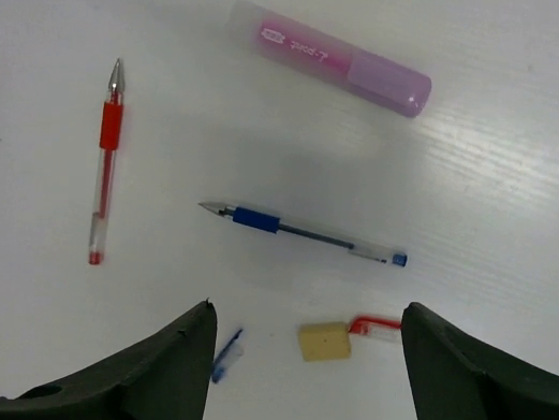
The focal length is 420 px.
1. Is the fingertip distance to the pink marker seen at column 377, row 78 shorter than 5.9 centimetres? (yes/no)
no
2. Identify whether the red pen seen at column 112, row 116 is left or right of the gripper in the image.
left
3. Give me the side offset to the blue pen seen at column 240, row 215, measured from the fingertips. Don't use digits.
left four centimetres
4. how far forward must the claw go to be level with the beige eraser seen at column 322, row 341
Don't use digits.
six centimetres
